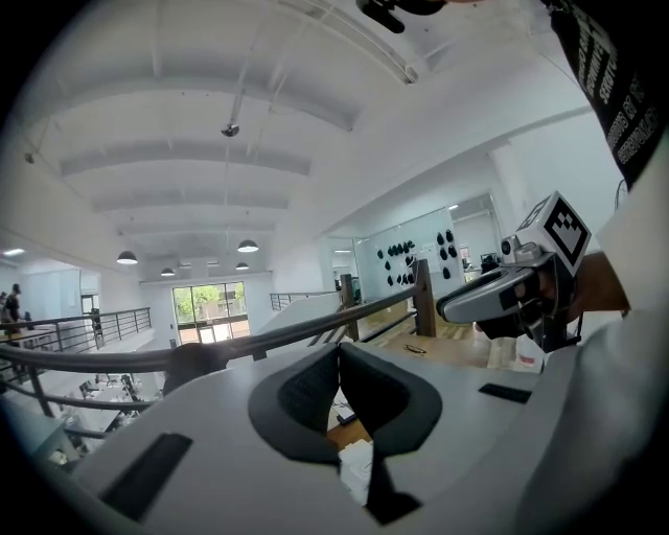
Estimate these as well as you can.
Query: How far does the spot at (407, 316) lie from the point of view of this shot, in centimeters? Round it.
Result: 129 centimeters
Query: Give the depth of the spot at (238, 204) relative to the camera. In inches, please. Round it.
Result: 140 inches
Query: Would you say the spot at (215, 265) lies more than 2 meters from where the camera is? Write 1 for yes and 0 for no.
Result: 1
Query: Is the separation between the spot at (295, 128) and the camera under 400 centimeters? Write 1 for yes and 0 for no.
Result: 1
